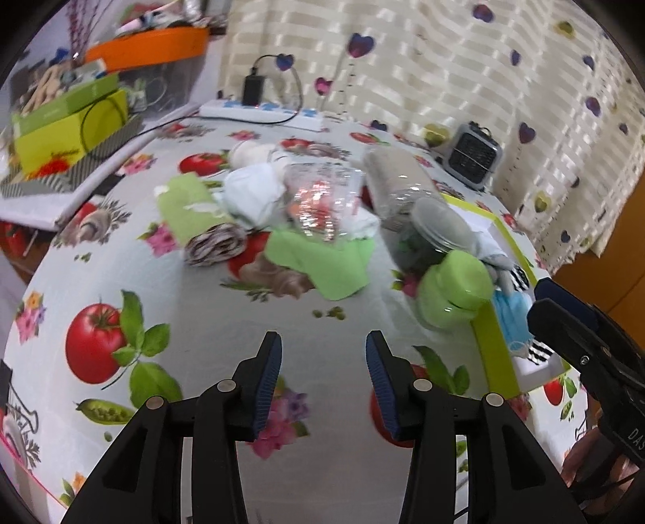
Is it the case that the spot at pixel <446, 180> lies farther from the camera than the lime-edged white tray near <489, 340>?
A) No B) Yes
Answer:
B)
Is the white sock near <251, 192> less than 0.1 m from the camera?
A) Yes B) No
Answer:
B)
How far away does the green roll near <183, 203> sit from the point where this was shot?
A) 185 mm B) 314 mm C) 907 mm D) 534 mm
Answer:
A)
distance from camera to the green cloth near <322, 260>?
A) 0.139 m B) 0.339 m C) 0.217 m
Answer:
C)
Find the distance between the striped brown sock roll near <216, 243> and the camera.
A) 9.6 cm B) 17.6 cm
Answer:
B)
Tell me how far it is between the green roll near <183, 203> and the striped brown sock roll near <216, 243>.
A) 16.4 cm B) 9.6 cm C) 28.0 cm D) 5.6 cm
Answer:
D)
